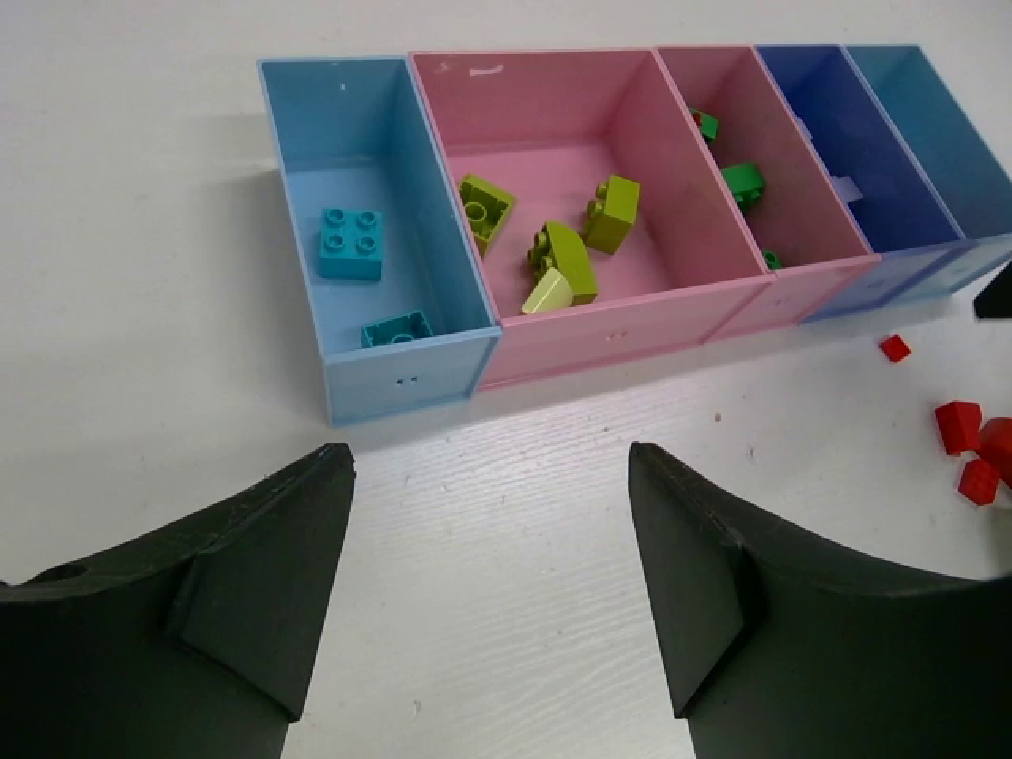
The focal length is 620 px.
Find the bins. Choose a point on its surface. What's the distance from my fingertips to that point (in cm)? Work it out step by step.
Where the fingertips would meet: pixel (486, 455), depth ≈ 14.9 cm
Bins: pixel (404, 372), depth ≈ 26.3 cm
Ahead = object depth − fingertip depth = 26.3 − 14.9 = 11.4 cm
Right of the fingertips ≈ -3.9 cm
Down from the fingertips ≈ -2.3 cm
Distance = √(ahead² + right² + down²) = √(11.4² + (-3.9)² + (-2.3)²) = 12.3 cm
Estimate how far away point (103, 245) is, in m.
0.310
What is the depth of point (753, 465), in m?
0.348
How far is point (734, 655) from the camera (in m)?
0.079
